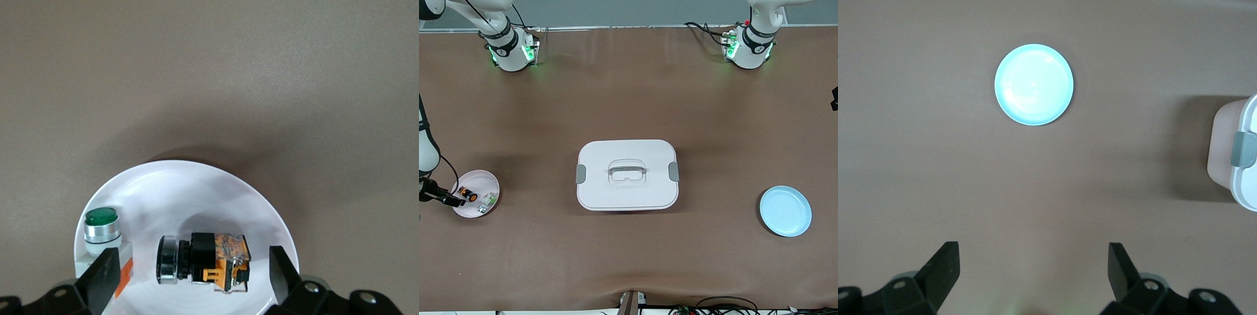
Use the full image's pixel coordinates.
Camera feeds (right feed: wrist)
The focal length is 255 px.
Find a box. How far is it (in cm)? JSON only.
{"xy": [1234, 154], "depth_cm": 47.2}
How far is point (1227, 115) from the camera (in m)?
0.534
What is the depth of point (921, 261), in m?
0.701
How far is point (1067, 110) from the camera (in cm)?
61.7
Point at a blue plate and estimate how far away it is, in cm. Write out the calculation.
Pixel: (1035, 83)
Opposite edges: (1006, 56), (1062, 113)
Size in pixels = √((1062 − 1006)² + (113 − 56)²) = 80 px
Physical size ≈ 18.4 cm
Depth = focal length × physical size / size in pixels = 255 × 18.4 / 80 = 58.6 cm
